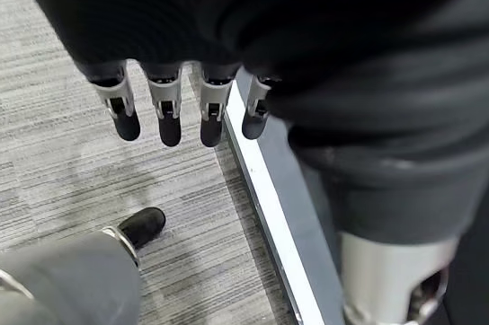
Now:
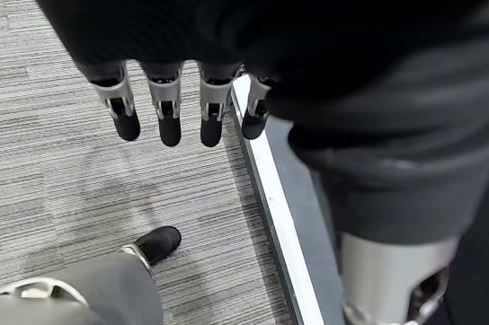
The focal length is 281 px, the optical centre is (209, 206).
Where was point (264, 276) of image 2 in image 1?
[252, 250]
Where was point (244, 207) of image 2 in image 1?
[228, 182]
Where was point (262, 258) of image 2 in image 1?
[248, 231]
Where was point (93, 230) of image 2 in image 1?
[74, 217]
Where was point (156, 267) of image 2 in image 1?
[143, 249]
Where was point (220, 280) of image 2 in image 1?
[209, 257]
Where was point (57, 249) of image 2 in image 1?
[37, 240]
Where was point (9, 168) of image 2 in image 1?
out of view
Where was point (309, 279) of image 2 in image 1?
[296, 249]
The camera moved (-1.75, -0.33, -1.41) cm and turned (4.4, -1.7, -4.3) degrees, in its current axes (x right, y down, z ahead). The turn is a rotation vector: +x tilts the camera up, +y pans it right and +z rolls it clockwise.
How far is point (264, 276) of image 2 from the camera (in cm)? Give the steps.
Match in image 1: (252, 250)
Lens distortion: small
Without the rotation = (252, 250) rotated by (-4.4, 1.7, 4.3) degrees = (257, 276)
Parallax in x = 257 - 264 = -7 px, too small to triangulate
Depth: about 63.5 cm
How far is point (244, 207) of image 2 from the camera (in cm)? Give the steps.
Match in image 1: (228, 182)
Lens distortion: small
Without the rotation = (228, 182) rotated by (-4.4, 1.7, 4.3) degrees = (237, 205)
Parallax in x = 237 - 244 = -7 px, too small to triangulate
Depth: about 64.5 cm
